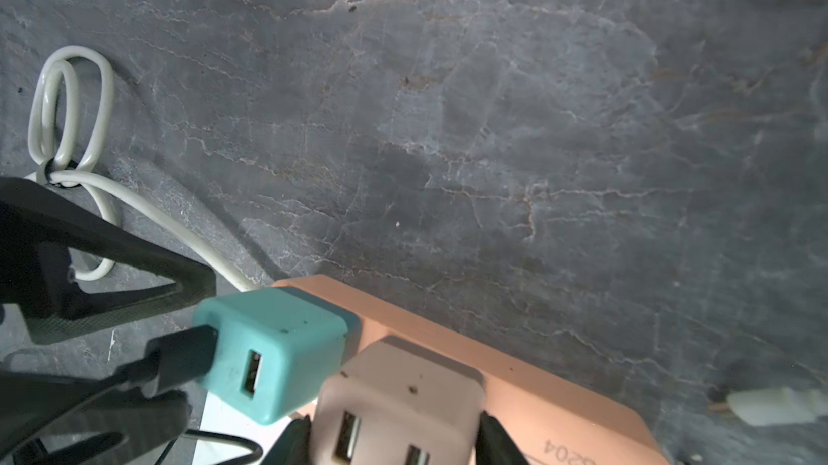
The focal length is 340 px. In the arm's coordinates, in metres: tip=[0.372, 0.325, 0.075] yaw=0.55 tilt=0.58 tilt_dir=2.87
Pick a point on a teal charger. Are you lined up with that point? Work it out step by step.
Teal charger: pixel (287, 335)
Where the gripper would land: (395, 434)
Offset right in the picture ≈ -0.031 m
Offset up in the picture ≈ 0.025 m
Picture right, in the arm's axes = (cos(yaw), sin(yaw)) = (cos(0.55), sin(0.55)) = (0.853, 0.523)
Picture up, in the arm's axes = (-sin(yaw), cos(yaw)) = (-0.523, 0.853)
Move = offset right × picture right + offset up × picture up = -0.031 × (0.853, 0.523) + 0.025 × (-0.523, 0.853) = (-0.040, 0.005) m
Target = tip + move = (0.372, 0.325) + (-0.040, 0.005) = (0.332, 0.330) m
Length of the move = √((-0.040)² + 0.005²) = 0.040 m
Lined up (within 0.02 m)? 0.040 ≥ 0.02, so no
